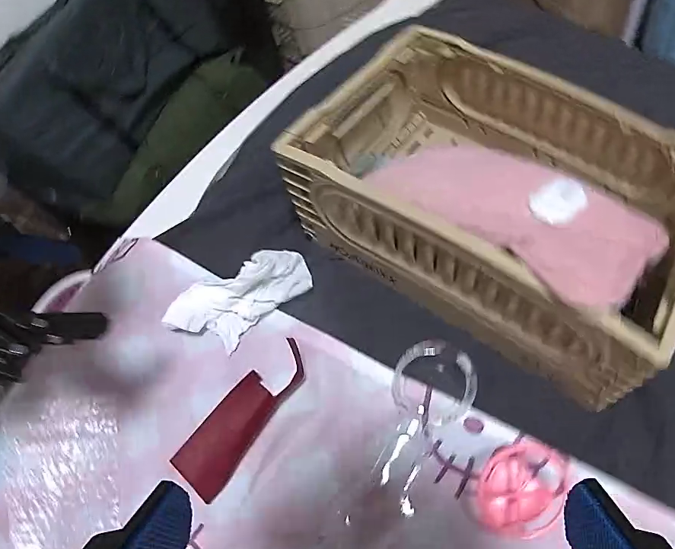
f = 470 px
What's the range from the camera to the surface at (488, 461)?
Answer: 29.3cm
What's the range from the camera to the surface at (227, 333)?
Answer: 37.1cm
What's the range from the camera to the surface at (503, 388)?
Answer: 32.1cm
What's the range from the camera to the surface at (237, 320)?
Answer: 37.3cm
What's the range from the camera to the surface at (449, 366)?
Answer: 33.5cm
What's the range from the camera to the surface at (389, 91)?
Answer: 41.3cm
